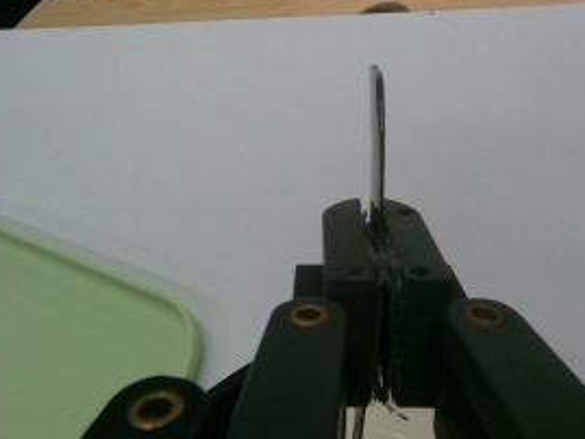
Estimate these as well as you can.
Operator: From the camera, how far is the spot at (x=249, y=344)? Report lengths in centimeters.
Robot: Its depth is about 22.4 cm.
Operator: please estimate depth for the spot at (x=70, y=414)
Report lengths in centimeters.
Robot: The depth is 24.3 cm.
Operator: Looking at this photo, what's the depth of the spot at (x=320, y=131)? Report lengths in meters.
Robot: Roughly 0.279 m from the viewpoint.
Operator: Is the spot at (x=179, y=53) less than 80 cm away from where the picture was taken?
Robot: Yes.
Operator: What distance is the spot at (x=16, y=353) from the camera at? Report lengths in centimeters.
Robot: It's roughly 28.2 cm from the lens.
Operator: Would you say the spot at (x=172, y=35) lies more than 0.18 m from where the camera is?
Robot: Yes.
